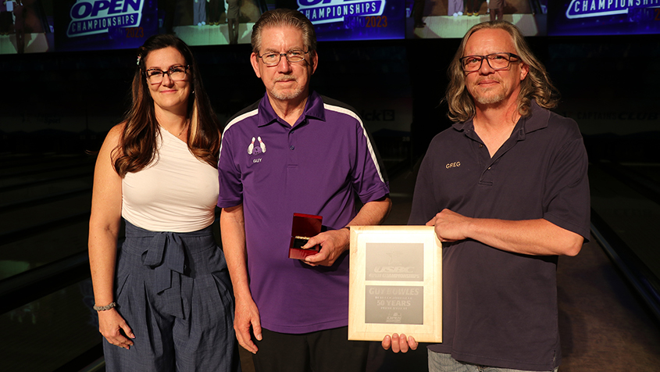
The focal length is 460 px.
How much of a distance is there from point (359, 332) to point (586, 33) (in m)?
6.26

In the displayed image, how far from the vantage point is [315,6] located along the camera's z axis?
20.8 ft

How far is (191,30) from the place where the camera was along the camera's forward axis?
7109mm

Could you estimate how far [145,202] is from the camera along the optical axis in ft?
4.23

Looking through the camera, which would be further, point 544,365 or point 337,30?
point 337,30

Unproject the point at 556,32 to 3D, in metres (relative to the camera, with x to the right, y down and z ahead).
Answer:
(2.95, -2.00, 5.92)

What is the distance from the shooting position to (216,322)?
4.32 feet

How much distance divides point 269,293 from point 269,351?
0.16 metres

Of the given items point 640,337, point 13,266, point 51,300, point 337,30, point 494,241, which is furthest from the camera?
point 337,30

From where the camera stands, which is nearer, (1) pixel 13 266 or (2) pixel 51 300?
(2) pixel 51 300

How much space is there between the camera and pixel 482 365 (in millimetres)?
1088

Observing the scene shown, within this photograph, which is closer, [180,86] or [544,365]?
[544,365]

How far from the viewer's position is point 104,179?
1.30 meters

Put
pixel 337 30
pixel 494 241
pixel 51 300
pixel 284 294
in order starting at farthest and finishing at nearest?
pixel 337 30, pixel 51 300, pixel 284 294, pixel 494 241

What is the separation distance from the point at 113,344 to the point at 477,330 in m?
1.01

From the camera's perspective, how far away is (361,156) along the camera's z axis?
4.13ft

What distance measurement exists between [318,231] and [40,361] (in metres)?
1.85

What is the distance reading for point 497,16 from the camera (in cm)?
580

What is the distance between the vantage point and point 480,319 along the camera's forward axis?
42.8 inches

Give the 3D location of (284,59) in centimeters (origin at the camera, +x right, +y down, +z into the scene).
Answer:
(-11, -32, 115)

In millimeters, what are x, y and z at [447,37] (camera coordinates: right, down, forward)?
(1549, -1957, 6016)

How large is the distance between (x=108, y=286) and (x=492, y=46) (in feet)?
3.99

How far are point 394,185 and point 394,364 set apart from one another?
15.3 ft
